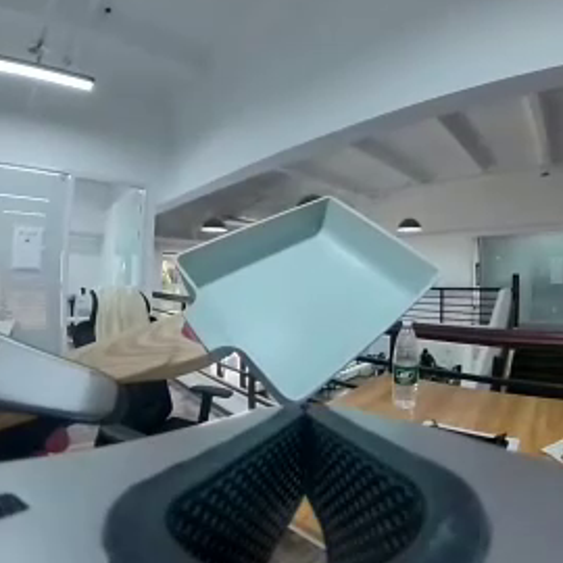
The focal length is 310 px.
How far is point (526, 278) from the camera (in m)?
6.022
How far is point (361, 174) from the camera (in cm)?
623.2
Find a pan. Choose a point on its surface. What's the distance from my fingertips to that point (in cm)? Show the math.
Where the fingertips would meet: at (294, 393), depth ≈ 10.7 cm
Pan: at (303, 286), depth ≈ 29.8 cm
Forward = object depth − fingertip depth = 29.8 − 10.7 = 19.1 cm
Right of the fingertips ≈ -0.3 cm
Down from the fingertips ≈ -1.4 cm
Straight-line distance = √(forward² + right² + down²) = √(19.1² + (-0.3)² + (-1.4)²) = 19.2 cm
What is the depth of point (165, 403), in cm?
147.4
